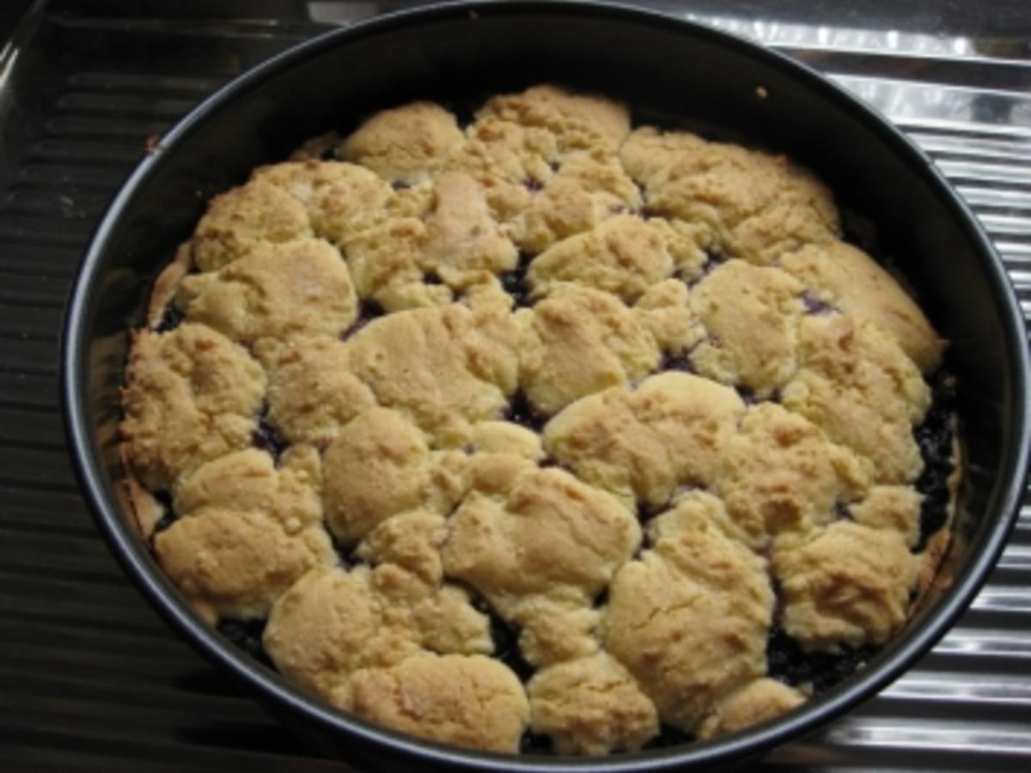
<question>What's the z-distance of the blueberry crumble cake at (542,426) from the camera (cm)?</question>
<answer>About 50.2 cm.</answer>
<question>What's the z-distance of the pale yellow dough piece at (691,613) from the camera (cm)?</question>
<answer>About 46.6 cm.</answer>
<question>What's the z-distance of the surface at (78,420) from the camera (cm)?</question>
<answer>About 48.6 cm.</answer>
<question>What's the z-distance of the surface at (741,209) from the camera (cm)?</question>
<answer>About 54.2 cm.</answer>
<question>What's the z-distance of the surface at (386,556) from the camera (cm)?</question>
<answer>About 47.9 cm.</answer>
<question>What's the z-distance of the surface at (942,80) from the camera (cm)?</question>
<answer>About 67.4 cm.</answer>
